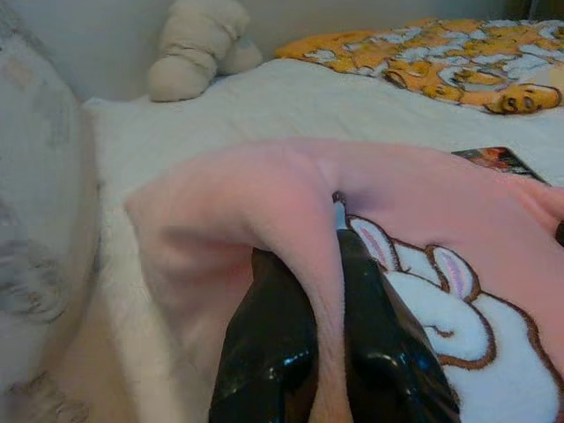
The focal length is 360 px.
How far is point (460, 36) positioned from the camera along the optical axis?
1263 millimetres

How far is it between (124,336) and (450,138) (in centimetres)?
62.2

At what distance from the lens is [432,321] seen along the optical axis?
0.09 m

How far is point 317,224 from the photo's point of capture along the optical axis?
7.3 cm

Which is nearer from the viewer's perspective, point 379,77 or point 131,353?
point 131,353

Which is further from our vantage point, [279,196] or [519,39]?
[519,39]

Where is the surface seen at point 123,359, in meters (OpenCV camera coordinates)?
(-0.173, 0.158, 0.381)

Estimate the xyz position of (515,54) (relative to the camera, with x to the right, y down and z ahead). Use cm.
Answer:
(65.4, -44.9, 101.2)

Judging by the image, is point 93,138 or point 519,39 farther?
point 519,39

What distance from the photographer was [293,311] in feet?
0.20

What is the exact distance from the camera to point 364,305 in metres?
0.06

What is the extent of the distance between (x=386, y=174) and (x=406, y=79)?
890 millimetres

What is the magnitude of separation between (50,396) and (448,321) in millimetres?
345

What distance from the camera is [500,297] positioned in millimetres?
109

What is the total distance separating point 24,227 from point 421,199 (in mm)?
427

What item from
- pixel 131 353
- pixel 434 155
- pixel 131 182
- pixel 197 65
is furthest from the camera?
pixel 197 65

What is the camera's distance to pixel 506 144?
2.051 feet

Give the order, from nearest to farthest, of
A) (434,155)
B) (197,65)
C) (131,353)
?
(434,155) < (131,353) < (197,65)

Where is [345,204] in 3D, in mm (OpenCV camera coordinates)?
(20, -2, 121)

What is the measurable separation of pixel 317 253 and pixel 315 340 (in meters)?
0.02

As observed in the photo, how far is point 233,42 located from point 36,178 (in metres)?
0.88

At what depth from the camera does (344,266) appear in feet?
0.22

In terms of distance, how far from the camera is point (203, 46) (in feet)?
3.55
